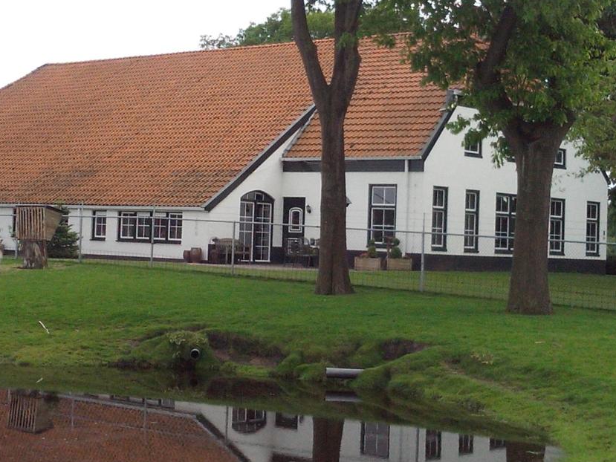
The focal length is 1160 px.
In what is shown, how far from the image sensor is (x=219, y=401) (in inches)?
687

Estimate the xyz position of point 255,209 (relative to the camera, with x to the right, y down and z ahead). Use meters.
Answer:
(-1.68, -0.70, 36.74)

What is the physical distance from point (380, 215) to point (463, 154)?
11.4ft

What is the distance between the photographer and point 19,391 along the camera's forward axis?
17.4m

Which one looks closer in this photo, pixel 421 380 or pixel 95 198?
pixel 421 380

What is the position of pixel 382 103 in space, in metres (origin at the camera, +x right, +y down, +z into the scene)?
(2.40, -4.12, 37.28)

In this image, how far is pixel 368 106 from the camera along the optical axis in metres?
37.5

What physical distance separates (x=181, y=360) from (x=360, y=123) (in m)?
17.9

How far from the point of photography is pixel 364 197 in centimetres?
3578

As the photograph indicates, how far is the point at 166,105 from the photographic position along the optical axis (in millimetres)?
42311

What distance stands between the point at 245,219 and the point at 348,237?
10.8ft

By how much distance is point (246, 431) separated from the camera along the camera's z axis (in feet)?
50.3

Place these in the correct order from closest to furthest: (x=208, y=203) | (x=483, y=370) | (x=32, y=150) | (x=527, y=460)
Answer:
(x=527, y=460)
(x=483, y=370)
(x=208, y=203)
(x=32, y=150)

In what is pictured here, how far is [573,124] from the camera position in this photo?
22.9 m

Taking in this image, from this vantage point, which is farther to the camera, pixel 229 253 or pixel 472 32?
pixel 229 253

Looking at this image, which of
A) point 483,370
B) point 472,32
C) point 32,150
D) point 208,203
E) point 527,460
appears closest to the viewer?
point 527,460

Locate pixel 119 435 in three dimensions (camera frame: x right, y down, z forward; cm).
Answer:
(-240, 260, 1471)

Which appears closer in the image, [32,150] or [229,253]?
[229,253]

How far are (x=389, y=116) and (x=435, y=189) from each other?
2.78 meters

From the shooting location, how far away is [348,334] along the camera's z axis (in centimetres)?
2013

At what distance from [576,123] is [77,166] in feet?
69.1

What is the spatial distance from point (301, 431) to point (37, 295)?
408 inches

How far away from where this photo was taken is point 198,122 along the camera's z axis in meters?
40.2
